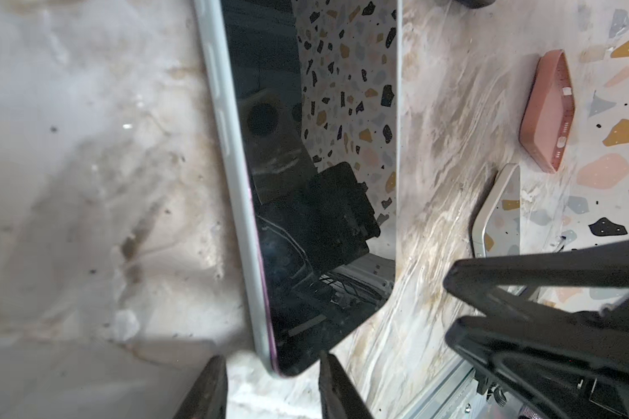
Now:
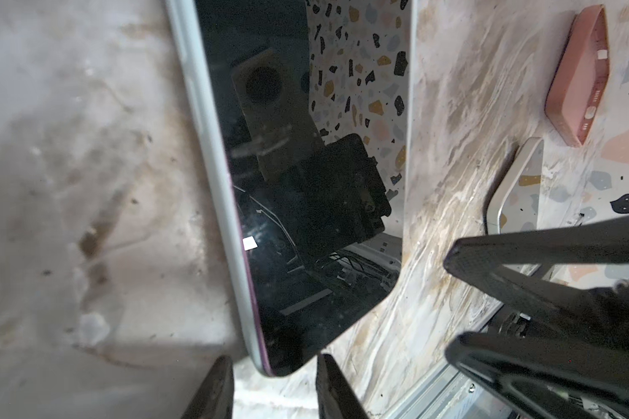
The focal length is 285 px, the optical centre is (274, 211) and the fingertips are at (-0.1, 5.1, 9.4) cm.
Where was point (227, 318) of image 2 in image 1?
[239, 321]
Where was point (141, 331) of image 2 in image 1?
[166, 329]
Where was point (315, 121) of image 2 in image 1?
[308, 148]
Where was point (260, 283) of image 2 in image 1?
[272, 286]
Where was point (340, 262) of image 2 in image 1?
[333, 286]
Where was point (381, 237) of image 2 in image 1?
[374, 258]
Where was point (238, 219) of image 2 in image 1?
[254, 229]
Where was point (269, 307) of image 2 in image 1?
[279, 310]
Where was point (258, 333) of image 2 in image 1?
[269, 332]
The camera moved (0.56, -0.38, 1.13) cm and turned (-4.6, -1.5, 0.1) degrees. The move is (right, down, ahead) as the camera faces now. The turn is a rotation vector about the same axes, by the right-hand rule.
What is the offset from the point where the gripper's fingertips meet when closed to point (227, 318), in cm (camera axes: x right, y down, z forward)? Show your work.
In image 1: (239, 321)
Lens distortion: small
Corrected for the turn = (239, 321) rotated by (4.6, 1.5, -0.1) degrees = (248, 295)
Parallax in y = 295 − 318 = -23 px
Pixels from centre = 295 − 211 = 84 px
Depth = (focal length × move down − pixels from centre × move ahead) / parallax = (285 × (-0.38) − 84 × 1.13) / (-23) = (-108.3 − 94.92) / (-23) = -203.22 / (-23) = 8.8 cm
Right of the camera ≈ -1.5 cm
Down from the camera ≈ 3.1 cm
From the fingertips = (right, down, depth) − fingertips = (-1.5, 3.1, 8.8) − (-0.1, 5.1, 9.4) = (-1.4, -2.0, -0.6) cm
If I closed now, would that point be between the fingertips? no
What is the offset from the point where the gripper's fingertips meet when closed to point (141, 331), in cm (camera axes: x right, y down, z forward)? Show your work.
In image 1: (166, 329)
Lens distortion: small
Corrected for the turn = (166, 329) rotated by (4.6, 1.5, -0.1) degrees = (178, 302)
Parallax in x = 178 − 141 = 37 px
Pixels from centre = 178 − 274 = -96 px
Depth = (focal length × move right − pixels from centre × move ahead) / parallax = (285 × 0.56 − (-96) × 1.13) / 37 = (159.6 − (-108.48)) / 37 = 268.08 / 37 = 7.2 cm
Right of the camera ≈ -3.4 cm
Down from the camera ≈ 2.8 cm
From the fingertips = (right, down, depth) − fingertips = (-3.4, 2.8, 7.2) − (-0.1, 5.1, 9.4) = (-3.3, -2.3, -2.2) cm
If I closed now, would that point be between the fingertips? no
